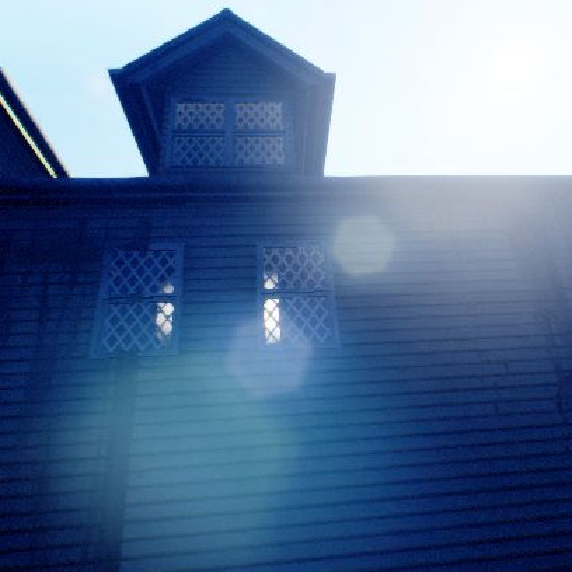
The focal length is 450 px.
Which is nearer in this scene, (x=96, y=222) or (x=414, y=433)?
(x=414, y=433)

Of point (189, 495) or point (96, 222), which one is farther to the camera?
point (96, 222)

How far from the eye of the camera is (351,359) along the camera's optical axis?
562 cm

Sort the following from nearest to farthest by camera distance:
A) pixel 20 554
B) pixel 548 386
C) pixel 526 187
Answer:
pixel 20 554 < pixel 548 386 < pixel 526 187

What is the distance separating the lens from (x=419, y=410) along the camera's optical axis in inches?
211

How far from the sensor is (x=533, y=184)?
6417mm

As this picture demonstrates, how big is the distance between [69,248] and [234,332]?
2.54m

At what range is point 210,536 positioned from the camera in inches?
188

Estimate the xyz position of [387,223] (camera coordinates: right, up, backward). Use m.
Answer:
(1.52, 0.92, -6.53)

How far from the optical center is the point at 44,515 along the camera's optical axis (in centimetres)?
488

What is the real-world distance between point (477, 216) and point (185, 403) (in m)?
4.91

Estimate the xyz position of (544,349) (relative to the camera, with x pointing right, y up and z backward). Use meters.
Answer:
(3.46, -0.85, -5.69)

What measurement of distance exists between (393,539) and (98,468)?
10.8ft

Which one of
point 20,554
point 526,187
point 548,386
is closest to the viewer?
point 20,554

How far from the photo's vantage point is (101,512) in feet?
16.0

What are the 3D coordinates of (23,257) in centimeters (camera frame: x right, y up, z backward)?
(-342, 37, -622)

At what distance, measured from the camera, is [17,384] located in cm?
548

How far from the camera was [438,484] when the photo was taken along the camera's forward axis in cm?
498

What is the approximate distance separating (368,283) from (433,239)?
127 centimetres

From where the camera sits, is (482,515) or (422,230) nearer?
(482,515)

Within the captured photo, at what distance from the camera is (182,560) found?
4686 mm

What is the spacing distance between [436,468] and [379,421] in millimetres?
838

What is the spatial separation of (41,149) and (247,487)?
7017mm
